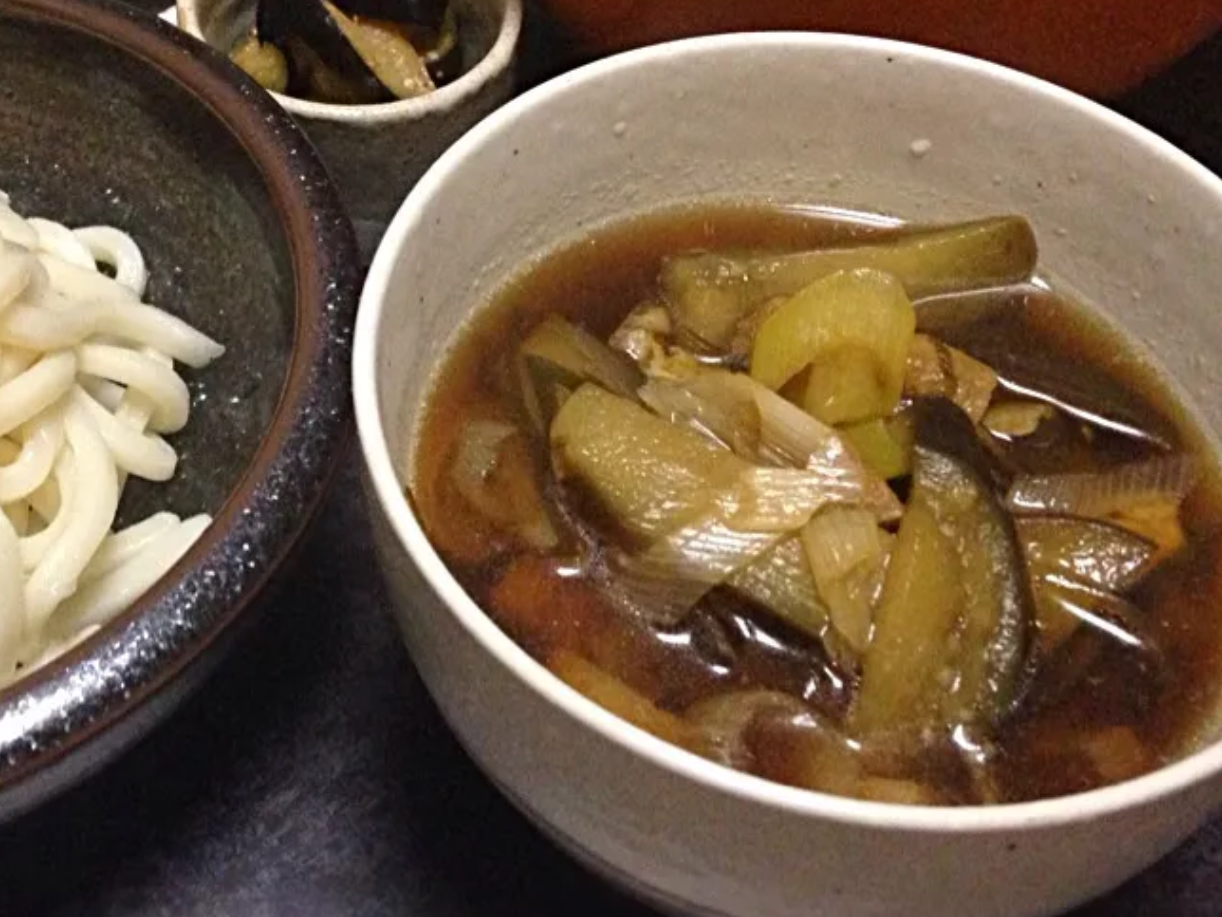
Input: Tell me the distance from the viewpoint to the pickled eggplant at [350, 35]. Measure in mm.
Output: 490 mm
Input: What would a ruler say the sliced eggplant at [898, 255] is, lengthwise (mm)?
Output: 62 mm
Input: In three-dimensional space, how far apart are the sliced eggplant at [898, 255] and the pickled eggplant at [350, 35] (mm)?
Output: 129 mm
